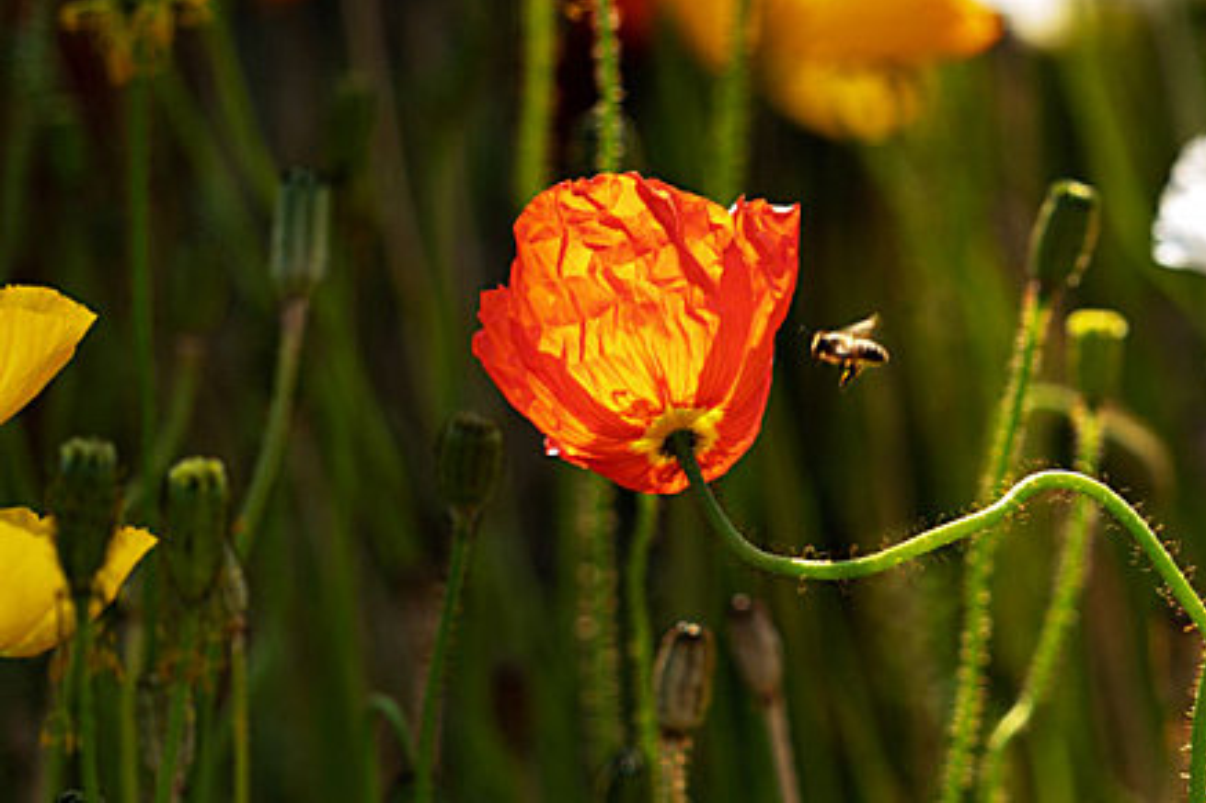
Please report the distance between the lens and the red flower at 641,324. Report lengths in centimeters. 51.4 centimeters
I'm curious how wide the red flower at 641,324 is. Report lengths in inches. 1.9 inches
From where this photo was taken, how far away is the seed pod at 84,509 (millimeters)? 506 millimeters
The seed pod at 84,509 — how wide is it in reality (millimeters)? 10 millimeters
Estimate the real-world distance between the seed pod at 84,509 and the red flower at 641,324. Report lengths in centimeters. 8.8 centimeters
